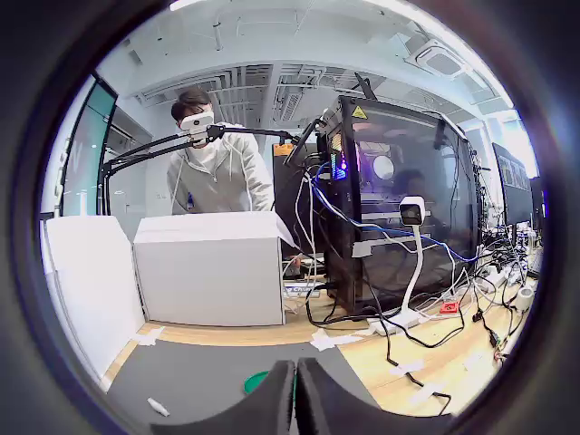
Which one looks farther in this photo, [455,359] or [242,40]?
[242,40]

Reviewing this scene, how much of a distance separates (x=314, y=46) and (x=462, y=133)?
309.5cm

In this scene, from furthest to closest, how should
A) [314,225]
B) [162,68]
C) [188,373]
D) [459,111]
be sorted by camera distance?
[459,111] > [162,68] > [314,225] > [188,373]

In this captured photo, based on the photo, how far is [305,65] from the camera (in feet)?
10.892

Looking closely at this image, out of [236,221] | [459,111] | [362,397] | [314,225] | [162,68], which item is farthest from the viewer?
[459,111]

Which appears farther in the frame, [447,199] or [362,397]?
[447,199]

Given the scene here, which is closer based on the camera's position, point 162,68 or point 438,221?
point 438,221

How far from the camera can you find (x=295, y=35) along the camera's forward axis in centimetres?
253.3

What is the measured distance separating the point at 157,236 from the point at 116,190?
4.479m

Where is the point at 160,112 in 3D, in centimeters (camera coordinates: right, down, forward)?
(-306.2, -260.7, 448.4)

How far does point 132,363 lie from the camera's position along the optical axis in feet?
0.846

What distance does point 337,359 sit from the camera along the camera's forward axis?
352 millimetres

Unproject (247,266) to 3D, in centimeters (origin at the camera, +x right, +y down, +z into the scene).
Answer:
(-8.8, 8.3, 49.9)

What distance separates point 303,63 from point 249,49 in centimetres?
79.5

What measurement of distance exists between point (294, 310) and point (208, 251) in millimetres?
259

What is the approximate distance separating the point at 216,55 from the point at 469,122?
5300mm

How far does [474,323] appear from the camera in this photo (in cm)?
31.2

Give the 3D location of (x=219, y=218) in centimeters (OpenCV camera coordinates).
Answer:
(-15.6, -1.3, 53.8)

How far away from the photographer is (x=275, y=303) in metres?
0.513

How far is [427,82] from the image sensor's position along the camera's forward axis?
280.0 centimetres

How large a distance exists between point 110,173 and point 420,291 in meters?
0.873

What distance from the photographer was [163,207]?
16.029ft

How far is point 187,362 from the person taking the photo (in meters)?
0.329
